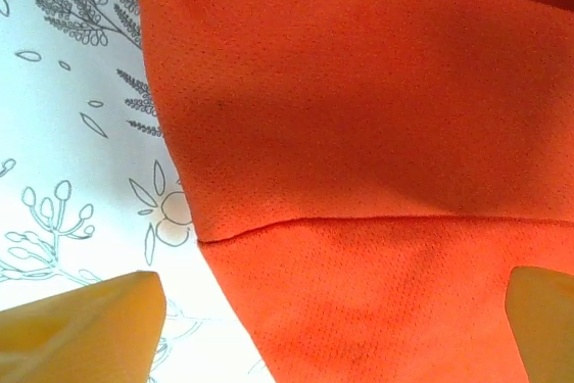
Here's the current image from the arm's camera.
Tell me the sideways offset of the orange cloth located at (401, 82) relative to the end effector.
-> 0.017 meters right
What forward distance along the gripper's pointing direction separates the fingertips from the orange cloth located at (401, 82)?
A) 0.060 meters
B) 0.015 meters
C) 0.007 meters
D) 0.030 meters
-> D)
Vertically, in the tool's frame, how far is it from the tool tip's line to the orange cloth located at (401, 82)?
A) 0.041 meters up
B) 0.041 meters down
-> A)
